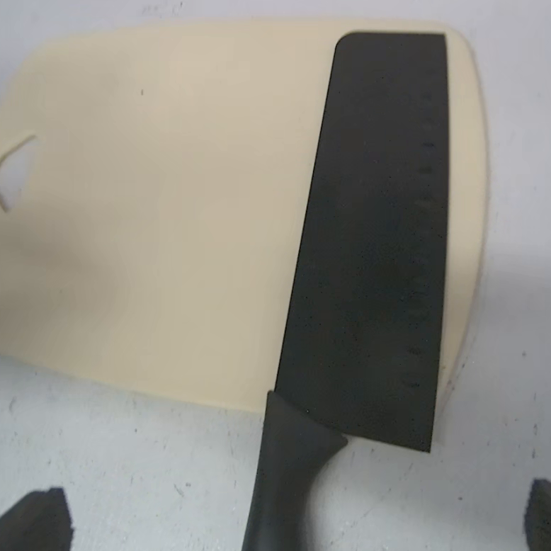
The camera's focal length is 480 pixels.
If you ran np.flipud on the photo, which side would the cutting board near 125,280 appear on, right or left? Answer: left
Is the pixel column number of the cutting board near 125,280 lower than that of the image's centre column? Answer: yes
